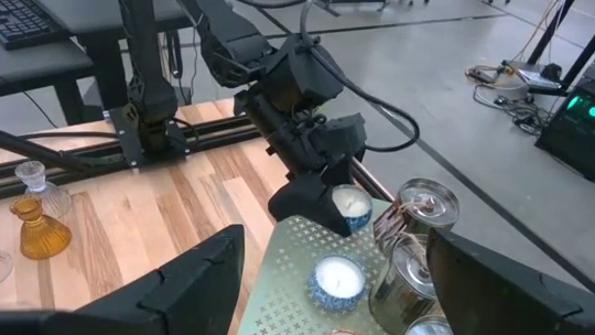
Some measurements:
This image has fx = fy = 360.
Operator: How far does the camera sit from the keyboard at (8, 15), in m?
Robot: Approx. 0.946 m
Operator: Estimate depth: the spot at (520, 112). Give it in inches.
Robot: Approx. 118.6 in
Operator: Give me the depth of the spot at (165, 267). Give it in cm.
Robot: Approx. 7.6 cm
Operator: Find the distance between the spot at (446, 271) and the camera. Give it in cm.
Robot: Approx. 9.2 cm
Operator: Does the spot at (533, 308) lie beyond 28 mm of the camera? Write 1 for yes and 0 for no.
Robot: 1
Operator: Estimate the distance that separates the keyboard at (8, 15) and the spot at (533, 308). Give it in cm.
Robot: Approx. 125.8 cm
